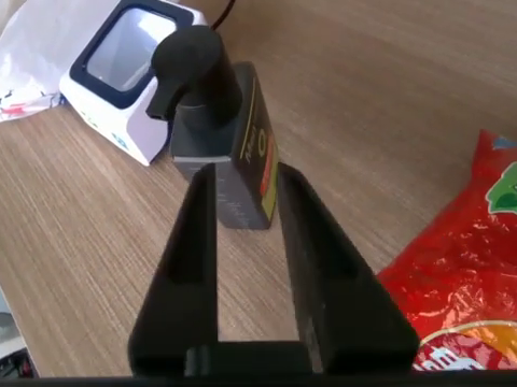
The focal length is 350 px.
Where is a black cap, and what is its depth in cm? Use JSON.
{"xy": [199, 90], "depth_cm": 14.0}
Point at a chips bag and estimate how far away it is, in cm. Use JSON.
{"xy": [472, 280], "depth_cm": 14.6}
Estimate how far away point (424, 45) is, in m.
0.27
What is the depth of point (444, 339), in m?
0.14
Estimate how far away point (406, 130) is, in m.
0.25
